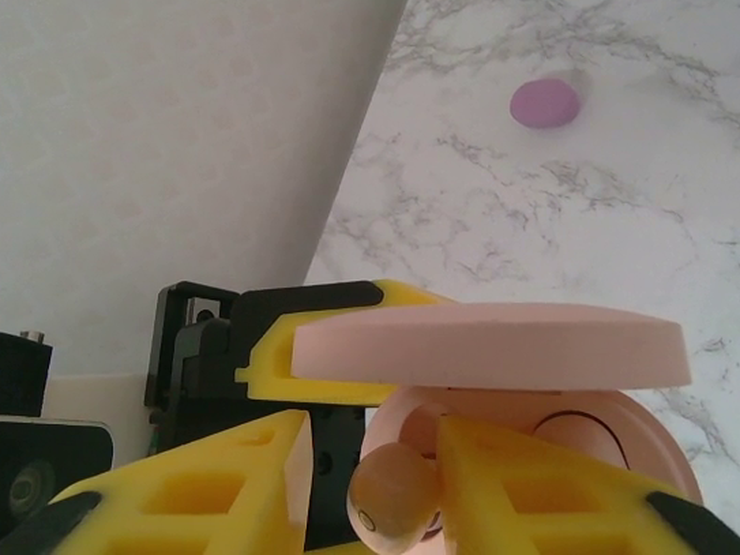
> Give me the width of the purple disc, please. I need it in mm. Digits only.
60
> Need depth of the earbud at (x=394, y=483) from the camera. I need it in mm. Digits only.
89
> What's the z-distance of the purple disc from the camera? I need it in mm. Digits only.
474
